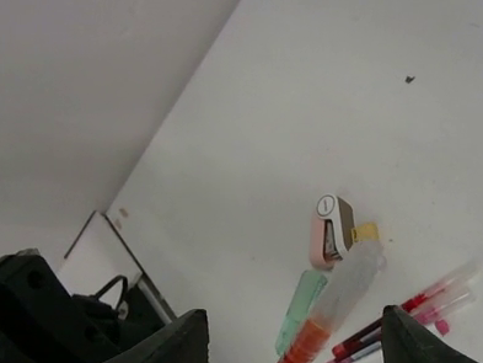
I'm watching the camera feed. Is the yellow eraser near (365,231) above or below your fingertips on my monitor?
above
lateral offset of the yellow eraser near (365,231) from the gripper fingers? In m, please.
right 0.054m
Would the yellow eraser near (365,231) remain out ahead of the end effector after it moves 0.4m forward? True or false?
false
